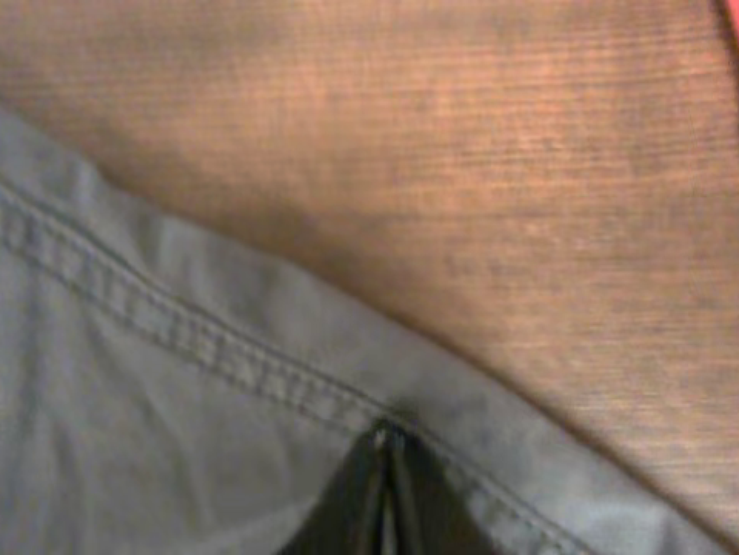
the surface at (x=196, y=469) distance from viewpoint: 4.1 in
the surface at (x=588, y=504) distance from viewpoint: 3.9 in
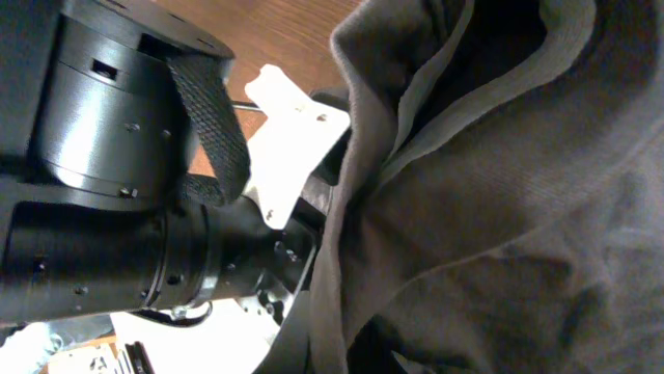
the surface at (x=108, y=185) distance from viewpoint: 4.0 in
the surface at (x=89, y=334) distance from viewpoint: 52.9 in
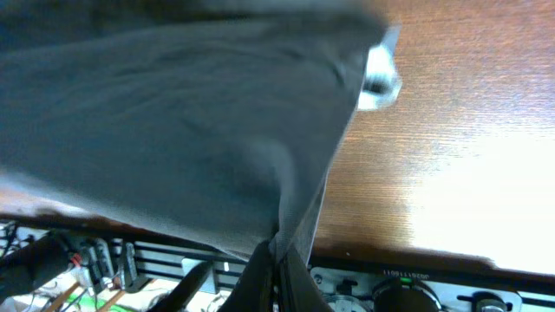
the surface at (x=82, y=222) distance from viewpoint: 17.5 in
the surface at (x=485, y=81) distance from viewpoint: 9.7 in
